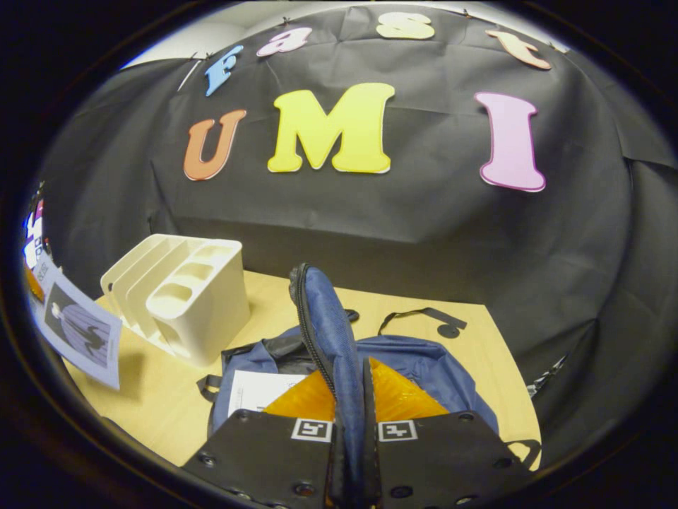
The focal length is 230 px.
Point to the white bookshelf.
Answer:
(184, 297)

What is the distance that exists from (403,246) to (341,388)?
1.629 ft

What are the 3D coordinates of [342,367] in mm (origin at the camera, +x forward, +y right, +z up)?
(101, 1, -62)

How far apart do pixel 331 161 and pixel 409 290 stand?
1.443 ft

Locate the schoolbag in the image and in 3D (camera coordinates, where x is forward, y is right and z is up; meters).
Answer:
(420, 374), at (0.295, 0.124, -0.205)

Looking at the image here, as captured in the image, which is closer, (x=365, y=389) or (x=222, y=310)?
(x=365, y=389)

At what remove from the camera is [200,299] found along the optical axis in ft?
1.02

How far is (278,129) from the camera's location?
576 mm

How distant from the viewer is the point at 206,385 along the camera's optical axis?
0.28 metres

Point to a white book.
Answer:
(258, 390)

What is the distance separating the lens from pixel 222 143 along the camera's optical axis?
626 millimetres

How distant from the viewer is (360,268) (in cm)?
61.4

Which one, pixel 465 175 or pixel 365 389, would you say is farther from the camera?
pixel 465 175

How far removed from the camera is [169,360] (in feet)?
1.05

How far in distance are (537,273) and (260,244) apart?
79.9 centimetres

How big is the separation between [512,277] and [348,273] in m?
0.45

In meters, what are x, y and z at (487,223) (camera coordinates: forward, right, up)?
(0.457, 0.341, 0.092)

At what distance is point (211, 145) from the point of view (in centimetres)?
63.6

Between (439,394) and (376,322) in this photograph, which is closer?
(439,394)

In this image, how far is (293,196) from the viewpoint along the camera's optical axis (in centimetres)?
62.4
